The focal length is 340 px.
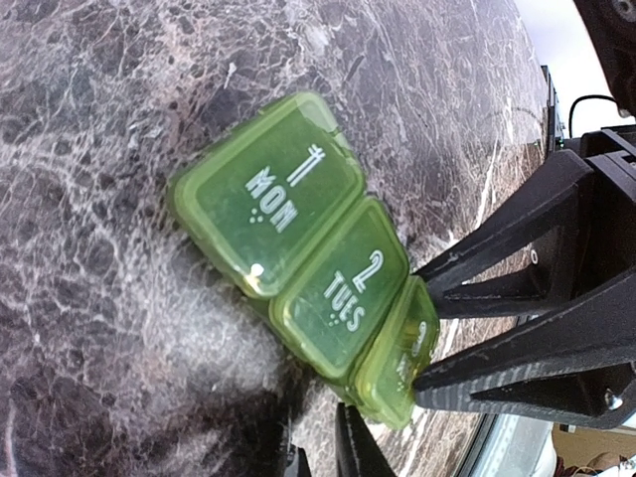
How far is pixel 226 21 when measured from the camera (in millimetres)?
81

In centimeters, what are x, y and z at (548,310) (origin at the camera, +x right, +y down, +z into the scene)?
(9.5, 2.8, 11.1)

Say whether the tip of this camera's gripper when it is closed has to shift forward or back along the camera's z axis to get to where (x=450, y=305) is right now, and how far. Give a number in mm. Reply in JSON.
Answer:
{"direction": "forward", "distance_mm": 21}

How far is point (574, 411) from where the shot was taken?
74 millimetres

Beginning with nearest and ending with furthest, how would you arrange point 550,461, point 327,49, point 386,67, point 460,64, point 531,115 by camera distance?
point 327,49
point 386,67
point 460,64
point 531,115
point 550,461

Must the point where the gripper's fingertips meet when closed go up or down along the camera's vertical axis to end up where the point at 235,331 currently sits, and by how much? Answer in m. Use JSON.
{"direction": "up", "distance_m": 0.030}

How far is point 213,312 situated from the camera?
0.267ft

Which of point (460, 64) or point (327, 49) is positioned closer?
point (327, 49)

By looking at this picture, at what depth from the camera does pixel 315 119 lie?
0.072 meters

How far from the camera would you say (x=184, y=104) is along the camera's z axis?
76 millimetres

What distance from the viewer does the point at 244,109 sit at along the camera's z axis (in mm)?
86

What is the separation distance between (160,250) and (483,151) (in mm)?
193

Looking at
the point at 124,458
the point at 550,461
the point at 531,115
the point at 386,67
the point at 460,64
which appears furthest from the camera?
the point at 550,461

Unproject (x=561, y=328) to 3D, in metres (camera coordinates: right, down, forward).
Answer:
(0.059, 0.021, 0.063)

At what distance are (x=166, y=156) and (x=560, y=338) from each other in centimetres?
10.2

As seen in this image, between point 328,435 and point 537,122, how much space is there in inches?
14.92

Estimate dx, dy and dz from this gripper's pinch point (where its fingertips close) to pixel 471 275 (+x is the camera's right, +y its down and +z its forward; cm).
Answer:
(5.0, -4.2, 1.0)

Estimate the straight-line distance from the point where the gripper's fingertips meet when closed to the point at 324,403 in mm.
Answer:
14

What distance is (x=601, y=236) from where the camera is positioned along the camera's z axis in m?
0.086

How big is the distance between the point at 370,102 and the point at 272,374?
9.9 cm

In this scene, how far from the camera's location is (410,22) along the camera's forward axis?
142 mm

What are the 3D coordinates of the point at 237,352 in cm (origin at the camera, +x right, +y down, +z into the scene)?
(-1.9, 3.0, 8.6)

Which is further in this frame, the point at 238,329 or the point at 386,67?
the point at 386,67

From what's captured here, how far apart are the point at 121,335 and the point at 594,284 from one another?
0.504 feet

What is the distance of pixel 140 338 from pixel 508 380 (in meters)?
0.089

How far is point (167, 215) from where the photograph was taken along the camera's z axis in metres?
0.074

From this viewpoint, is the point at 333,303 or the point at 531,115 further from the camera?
the point at 531,115
